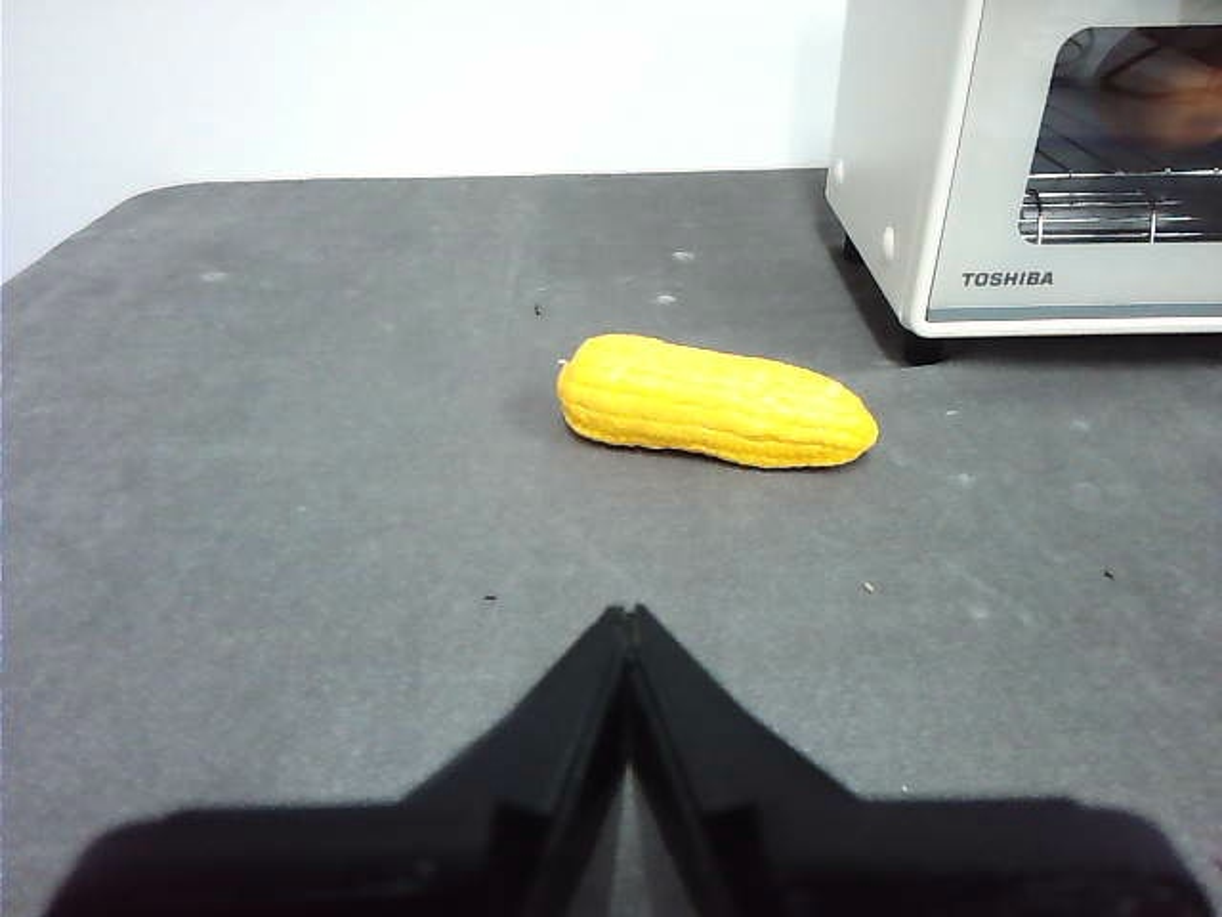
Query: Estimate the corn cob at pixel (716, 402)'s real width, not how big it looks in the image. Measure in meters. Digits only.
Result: 0.04
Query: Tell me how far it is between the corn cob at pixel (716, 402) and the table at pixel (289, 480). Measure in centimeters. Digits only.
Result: 18
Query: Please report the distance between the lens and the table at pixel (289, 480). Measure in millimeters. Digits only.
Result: 364
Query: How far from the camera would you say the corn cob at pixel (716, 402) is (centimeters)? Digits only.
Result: 35
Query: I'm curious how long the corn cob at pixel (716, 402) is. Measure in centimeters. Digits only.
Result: 14
